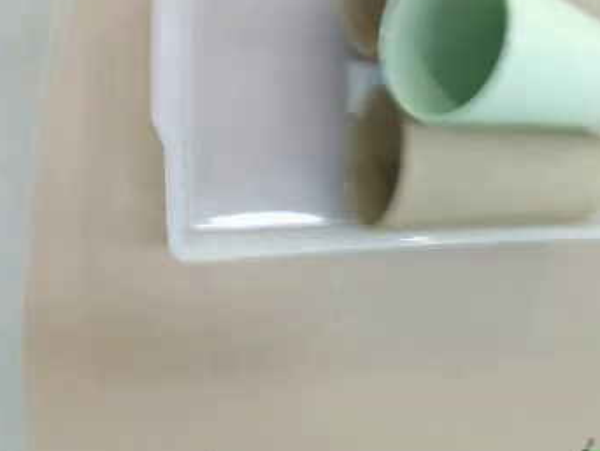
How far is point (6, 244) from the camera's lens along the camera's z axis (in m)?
1.13

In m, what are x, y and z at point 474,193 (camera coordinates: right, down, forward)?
(0.095, -0.018, 0.339)

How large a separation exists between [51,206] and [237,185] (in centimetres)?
11.8

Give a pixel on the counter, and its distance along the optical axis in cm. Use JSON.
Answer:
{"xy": [404, 383], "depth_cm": 42.4}

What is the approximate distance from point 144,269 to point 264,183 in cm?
9.2

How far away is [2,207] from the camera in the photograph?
3.715 ft

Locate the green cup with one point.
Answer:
(509, 46)

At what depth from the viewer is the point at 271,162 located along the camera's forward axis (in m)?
0.41

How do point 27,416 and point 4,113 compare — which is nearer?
point 27,416

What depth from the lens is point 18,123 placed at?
114.2 centimetres

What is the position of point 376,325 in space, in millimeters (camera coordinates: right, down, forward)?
(51, 67, 419)

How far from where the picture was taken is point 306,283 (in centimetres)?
40.9

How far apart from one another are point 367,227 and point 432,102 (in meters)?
0.09

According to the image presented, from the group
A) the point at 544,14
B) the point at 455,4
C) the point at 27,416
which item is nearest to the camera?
the point at 544,14

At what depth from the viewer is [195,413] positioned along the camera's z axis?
0.39 metres

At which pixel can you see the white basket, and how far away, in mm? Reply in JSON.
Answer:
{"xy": [248, 225], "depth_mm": 402}

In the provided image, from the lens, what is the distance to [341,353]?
0.41 m

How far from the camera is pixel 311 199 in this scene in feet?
1.34

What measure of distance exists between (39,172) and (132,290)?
95mm

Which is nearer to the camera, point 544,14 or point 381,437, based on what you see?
point 544,14
